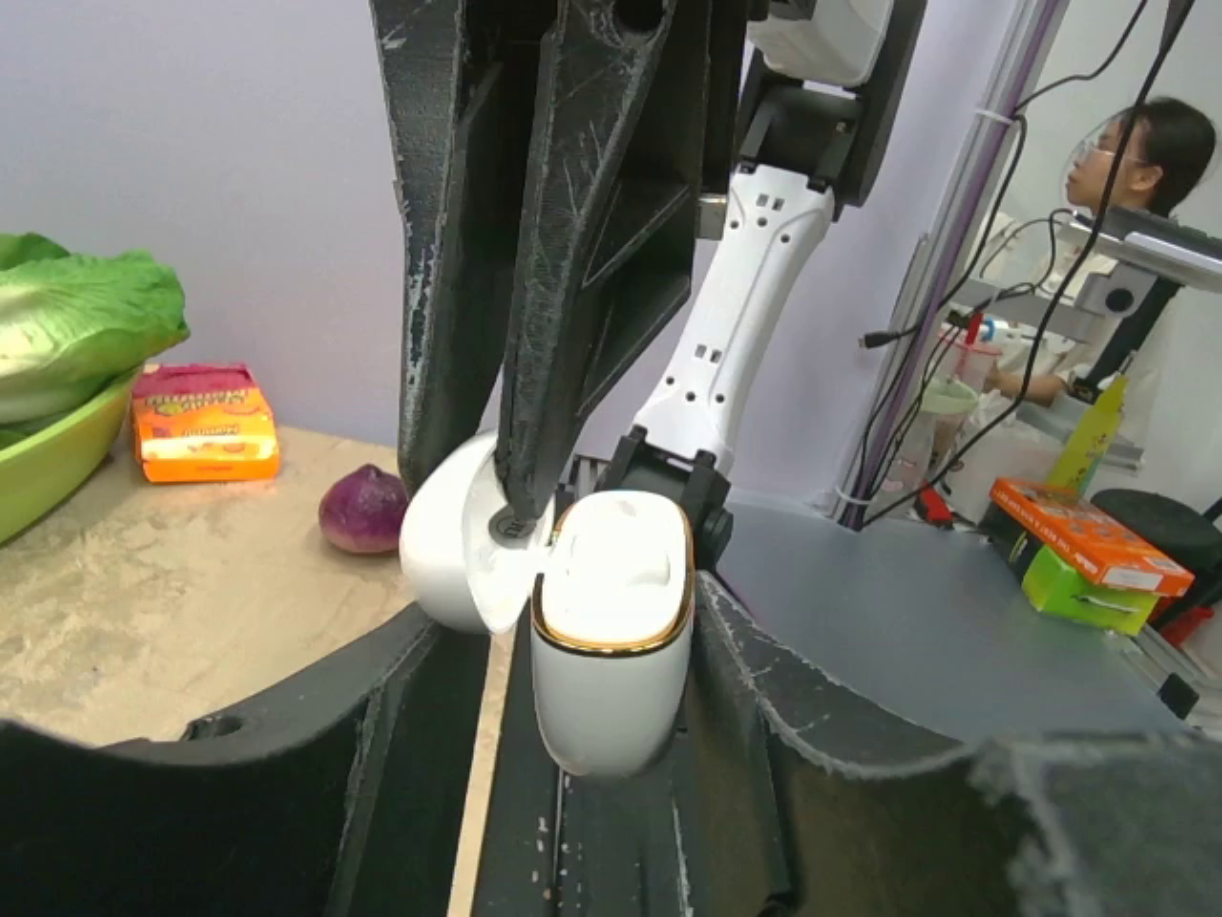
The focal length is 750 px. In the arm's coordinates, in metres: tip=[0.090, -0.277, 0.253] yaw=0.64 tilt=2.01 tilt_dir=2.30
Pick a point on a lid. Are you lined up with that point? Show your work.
Lid: at (503, 549)
Where the gripper would land if it went straight down: below the image
Gap right in the image ≈ -0.015 m
Gap up in the image ≈ -0.025 m (measured in the arm's xy plane; from this camera angle, the point appears above the landing spot)
Image right, in the arm's axes = (cos(yaw), sin(yaw)) = (cos(0.64), sin(0.64)) = (0.802, 0.597)
Image up, in the arm's axes = (-sin(yaw), cos(yaw)) = (-0.597, 0.802)
Move = gap right × image right + gap up × image up = -0.015 × (0.802, 0.597) + (-0.025) × (-0.597, 0.802) = (0.003, -0.029) m
Goal = tip + move = (0.090, -0.277) + (0.003, -0.029) = (0.093, -0.306) m
Distance to move = √(0.003² + (-0.029)²) = 0.029 m
Lined up (within 0.02 m)? 0.029 ≥ 0.02, so no
